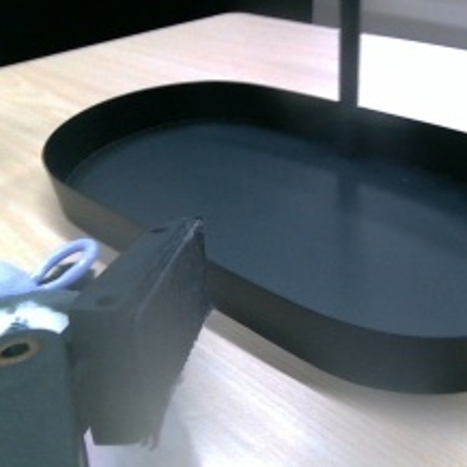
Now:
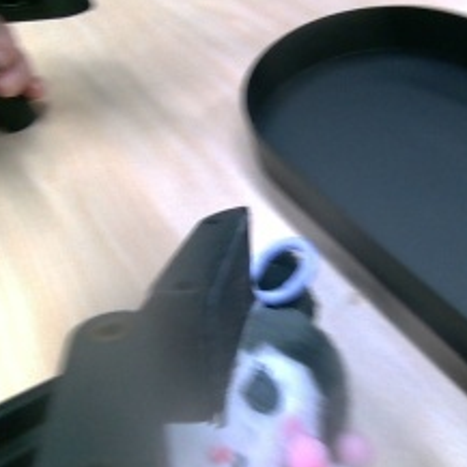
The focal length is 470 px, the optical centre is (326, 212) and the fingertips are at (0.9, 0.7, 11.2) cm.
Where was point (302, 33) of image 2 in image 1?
[106, 107]
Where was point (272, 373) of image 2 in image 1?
[26, 323]
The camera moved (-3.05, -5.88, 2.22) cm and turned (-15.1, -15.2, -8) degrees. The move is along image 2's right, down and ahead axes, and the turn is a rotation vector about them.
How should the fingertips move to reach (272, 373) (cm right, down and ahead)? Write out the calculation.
Same point in image 1: (26, 323)
Lens distortion: small
Corrected for the turn = (26, 323) rotated by (15.1, 15.2, 8) degrees = (180, 162)
Shift in y = 162 - 373 = -211 px
Pixels from centre = 162 - 212 = -50 px
Depth = (focal length × move down - pixels from centre × move ahead) / shift = (470 × (-5.88) - (-50) × 2.22) / (-211) = (-2763.6 - (-111)) / (-211) = -2652.6 / (-211) = 12.6 cm
Right of the camera = (x - centre x) × depth / focal length = (272 - 326) × 12.6 / 470 = -1.4 cm
Down from the camera = (y - centre y) × depth / focal length = (373 - 212) × 12.6 / 470 = 4.3 cm
From the fingertips = (right, down, depth) - fingertips = (-1.4, 4.3, 12.6) - (0.9, 0.7, 11.2) = (-2.3, 3.6, 1.4) cm
Between the fingers? no
